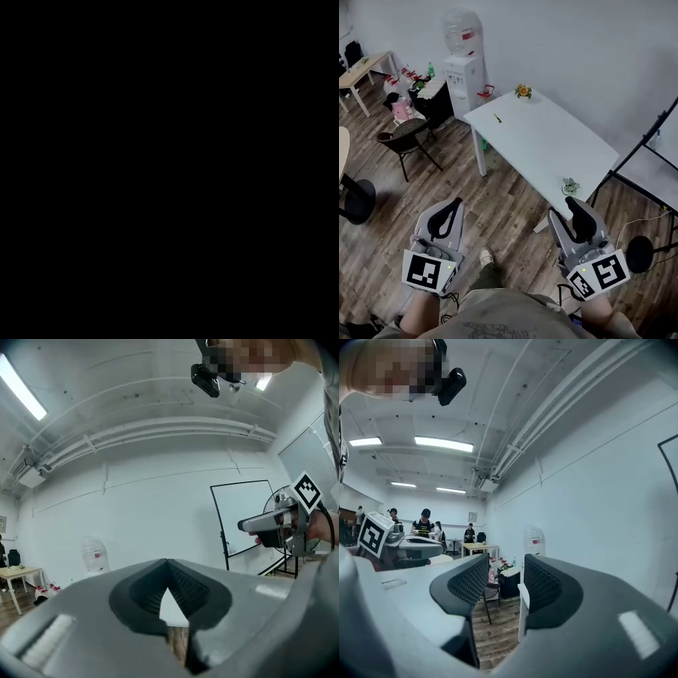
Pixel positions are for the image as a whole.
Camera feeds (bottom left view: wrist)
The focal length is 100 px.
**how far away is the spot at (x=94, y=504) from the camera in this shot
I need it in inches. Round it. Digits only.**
56

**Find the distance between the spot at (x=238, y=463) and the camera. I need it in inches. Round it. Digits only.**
65

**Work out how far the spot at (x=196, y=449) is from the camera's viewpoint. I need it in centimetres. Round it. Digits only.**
171

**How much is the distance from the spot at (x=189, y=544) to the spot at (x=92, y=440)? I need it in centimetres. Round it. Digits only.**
212

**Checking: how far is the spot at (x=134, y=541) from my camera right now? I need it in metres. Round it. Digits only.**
1.31

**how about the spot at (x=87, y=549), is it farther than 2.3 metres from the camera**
no

